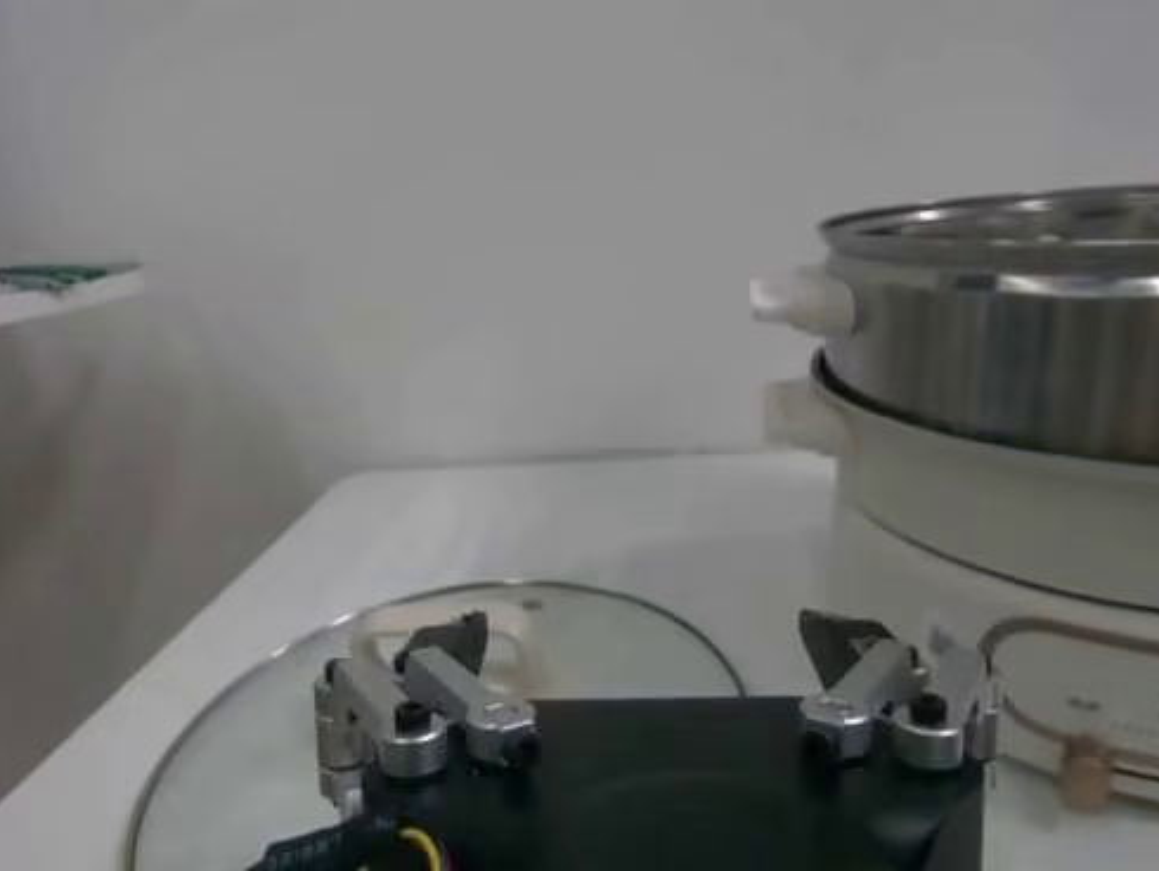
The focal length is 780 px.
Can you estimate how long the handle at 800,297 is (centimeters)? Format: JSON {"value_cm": 4.6}
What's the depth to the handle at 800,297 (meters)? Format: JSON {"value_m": 0.352}
